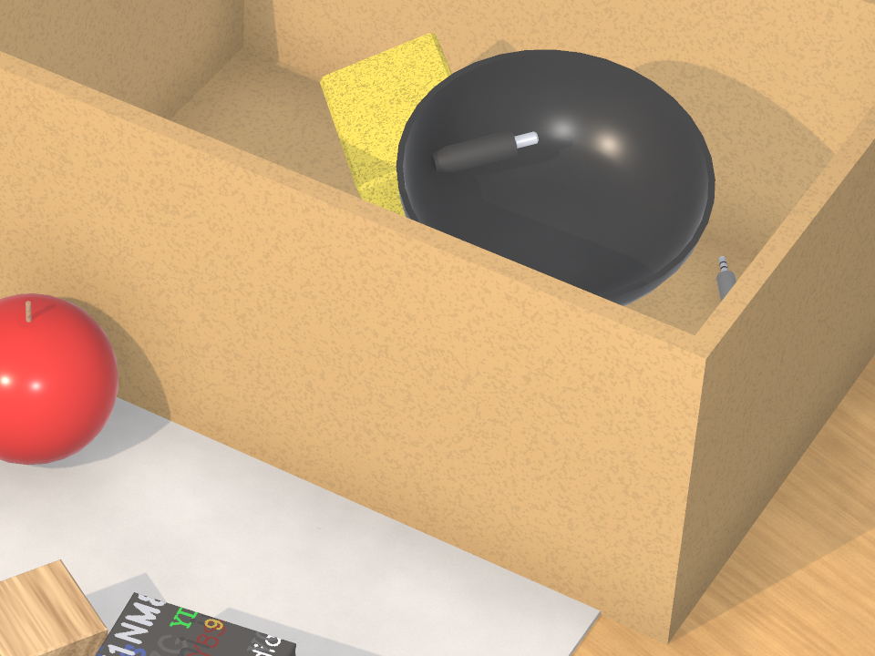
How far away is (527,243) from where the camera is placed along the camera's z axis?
1.617 meters

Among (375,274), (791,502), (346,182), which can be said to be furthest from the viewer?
(346,182)

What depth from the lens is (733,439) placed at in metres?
1.540

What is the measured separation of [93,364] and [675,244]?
0.261 metres

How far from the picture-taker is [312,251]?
1.536m

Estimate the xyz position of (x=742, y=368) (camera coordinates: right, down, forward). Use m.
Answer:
(0.127, 0.017, 1.510)

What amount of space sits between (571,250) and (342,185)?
0.648ft

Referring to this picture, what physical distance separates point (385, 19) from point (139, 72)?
0.126 meters

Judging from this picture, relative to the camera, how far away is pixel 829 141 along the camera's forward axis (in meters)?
1.693

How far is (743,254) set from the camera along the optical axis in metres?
1.756

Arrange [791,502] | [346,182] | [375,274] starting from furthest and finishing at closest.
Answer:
[346,182] > [791,502] > [375,274]

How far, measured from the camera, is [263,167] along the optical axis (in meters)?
1.529

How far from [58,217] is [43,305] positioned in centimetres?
4.0

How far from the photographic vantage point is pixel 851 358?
1675 millimetres

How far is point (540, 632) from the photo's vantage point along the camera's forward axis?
1.569m

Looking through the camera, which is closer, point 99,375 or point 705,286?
point 99,375

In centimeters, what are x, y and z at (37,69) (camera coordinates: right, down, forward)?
(-17.3, -11.2, 156.9)

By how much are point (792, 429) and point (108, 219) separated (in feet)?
1.047

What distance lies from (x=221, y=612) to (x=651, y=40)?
35.4 cm

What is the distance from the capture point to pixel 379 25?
179.7cm

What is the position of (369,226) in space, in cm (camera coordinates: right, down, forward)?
(-2.8, -4.2, 150.9)

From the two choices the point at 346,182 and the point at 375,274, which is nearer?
the point at 375,274
